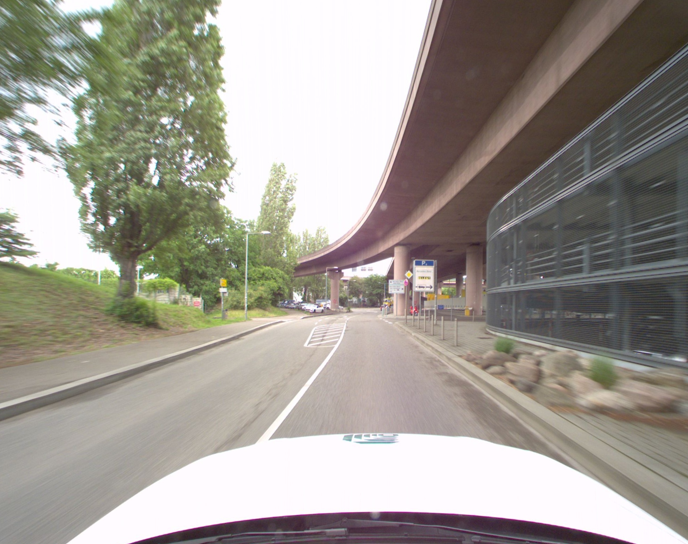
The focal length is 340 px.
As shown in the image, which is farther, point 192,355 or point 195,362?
point 192,355

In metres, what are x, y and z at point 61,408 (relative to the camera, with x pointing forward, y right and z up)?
(5.47, -4.37, -2.10)

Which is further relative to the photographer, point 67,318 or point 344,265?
point 344,265

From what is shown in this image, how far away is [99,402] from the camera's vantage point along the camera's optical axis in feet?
19.0

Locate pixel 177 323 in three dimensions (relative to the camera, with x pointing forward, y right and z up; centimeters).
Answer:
(2189, -1027, -321)

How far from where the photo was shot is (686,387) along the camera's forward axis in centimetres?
483

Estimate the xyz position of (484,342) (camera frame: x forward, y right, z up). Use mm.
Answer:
(11836, 5105, -2501)

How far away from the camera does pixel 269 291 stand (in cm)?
4590

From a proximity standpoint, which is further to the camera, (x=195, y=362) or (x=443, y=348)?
(x=443, y=348)

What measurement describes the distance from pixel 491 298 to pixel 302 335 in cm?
955

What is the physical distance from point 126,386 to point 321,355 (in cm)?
512

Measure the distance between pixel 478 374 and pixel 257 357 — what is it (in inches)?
265

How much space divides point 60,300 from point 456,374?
56.4 ft

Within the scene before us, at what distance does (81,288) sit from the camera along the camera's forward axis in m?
18.5

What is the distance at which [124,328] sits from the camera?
16.4m

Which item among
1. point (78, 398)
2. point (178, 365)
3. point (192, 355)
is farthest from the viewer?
point (192, 355)

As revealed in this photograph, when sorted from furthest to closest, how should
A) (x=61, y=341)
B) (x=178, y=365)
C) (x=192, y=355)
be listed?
(x=61, y=341) > (x=192, y=355) > (x=178, y=365)

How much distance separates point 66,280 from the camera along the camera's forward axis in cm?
1855

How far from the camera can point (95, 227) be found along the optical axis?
56.6ft

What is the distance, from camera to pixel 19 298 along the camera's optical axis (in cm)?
1394

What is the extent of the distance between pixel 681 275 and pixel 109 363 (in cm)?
1257

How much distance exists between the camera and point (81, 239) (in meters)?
17.3

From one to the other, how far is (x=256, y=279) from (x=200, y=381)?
143 feet
